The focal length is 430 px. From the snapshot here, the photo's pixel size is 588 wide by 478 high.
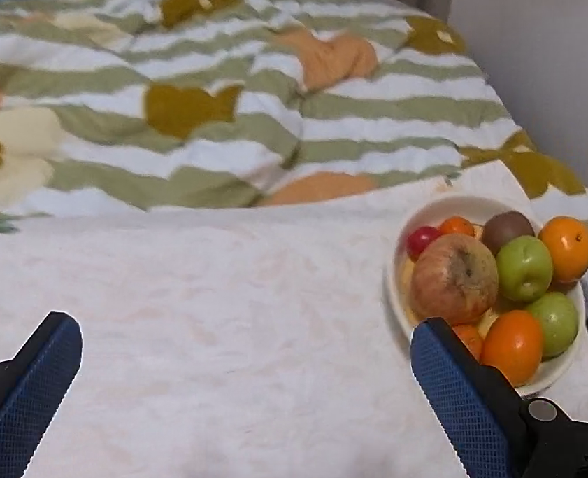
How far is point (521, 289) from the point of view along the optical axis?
12.29 inches

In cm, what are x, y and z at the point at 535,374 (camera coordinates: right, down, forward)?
(20.2, 11.6, 30.6)

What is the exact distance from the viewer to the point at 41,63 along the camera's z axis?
0.737 m

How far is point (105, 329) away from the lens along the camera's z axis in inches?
12.24

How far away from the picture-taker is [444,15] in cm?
125.6

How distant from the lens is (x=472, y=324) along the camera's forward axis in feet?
1.025

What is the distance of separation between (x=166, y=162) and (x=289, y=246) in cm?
35.8

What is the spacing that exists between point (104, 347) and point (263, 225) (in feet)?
0.574

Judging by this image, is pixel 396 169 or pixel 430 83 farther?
pixel 430 83

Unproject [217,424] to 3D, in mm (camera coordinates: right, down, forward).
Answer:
(-51, 132, 282)

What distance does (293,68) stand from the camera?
77.9cm

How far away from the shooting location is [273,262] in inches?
14.47

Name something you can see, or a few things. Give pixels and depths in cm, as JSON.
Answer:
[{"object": "green-striped flowered quilt", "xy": [126, 122], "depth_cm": 68.3}, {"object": "table", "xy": [217, 367], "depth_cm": 30.8}, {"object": "cream bowl", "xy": [559, 370], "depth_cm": 29.2}]

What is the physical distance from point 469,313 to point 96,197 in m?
0.530

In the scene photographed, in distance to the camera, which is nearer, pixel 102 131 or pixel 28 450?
pixel 28 450

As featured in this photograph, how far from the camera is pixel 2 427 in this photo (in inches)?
2.47

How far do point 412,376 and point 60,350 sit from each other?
283 mm

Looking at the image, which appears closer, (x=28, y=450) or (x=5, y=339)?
(x=28, y=450)
